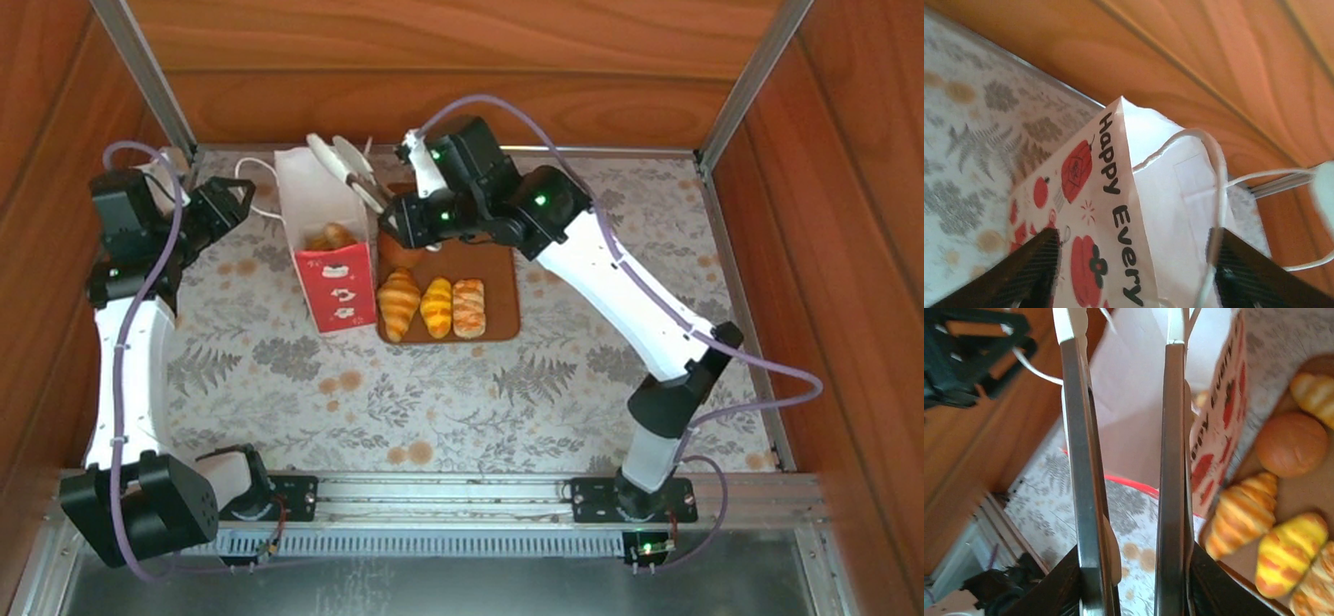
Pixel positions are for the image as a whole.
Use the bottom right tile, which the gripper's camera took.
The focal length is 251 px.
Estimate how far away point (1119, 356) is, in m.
0.279
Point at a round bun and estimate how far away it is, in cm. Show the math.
Location: (1292, 445)
Edges: (1274, 473), (1308, 416)
Size in pixels = √((1308 - 1274)² + (473 - 416)²) = 66 px
True size ≈ 9.4 cm
Depth = focal length · true size / size in pixels = 251 · 9.4 / 66 = 35.7 cm
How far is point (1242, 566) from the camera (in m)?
0.365
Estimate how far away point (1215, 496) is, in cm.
39.1
